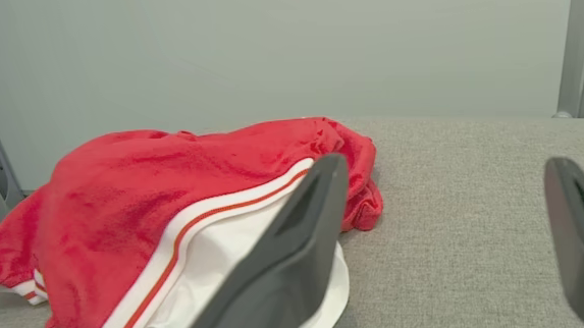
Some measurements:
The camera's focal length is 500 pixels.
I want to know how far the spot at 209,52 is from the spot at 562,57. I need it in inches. 21.4 in
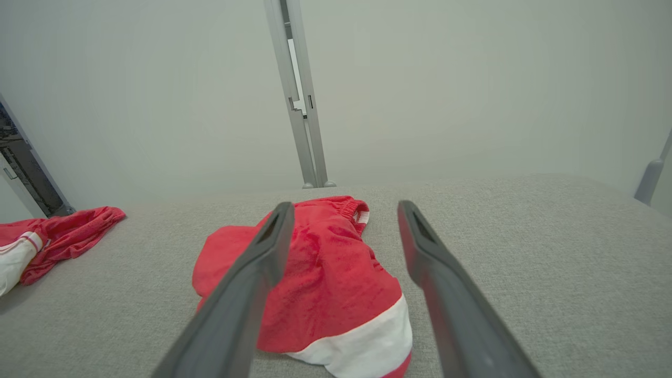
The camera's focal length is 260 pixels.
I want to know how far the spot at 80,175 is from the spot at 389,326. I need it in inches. 48.0 in
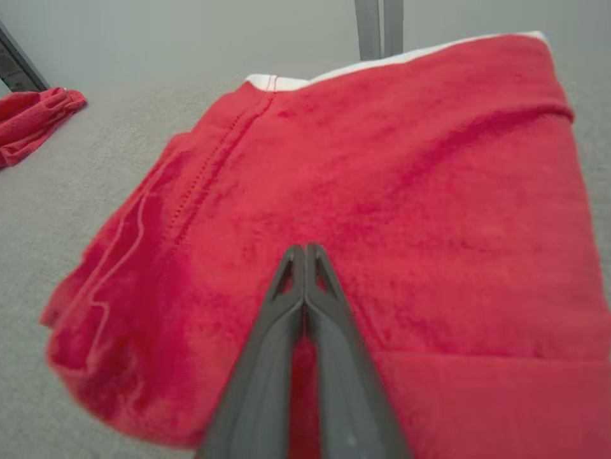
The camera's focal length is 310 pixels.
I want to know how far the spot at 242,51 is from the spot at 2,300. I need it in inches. 24.4 in
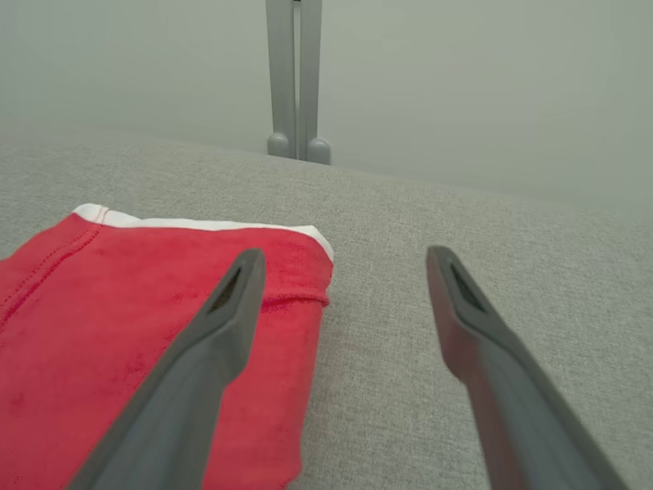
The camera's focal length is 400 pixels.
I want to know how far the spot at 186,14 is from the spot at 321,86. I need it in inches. 8.9 in
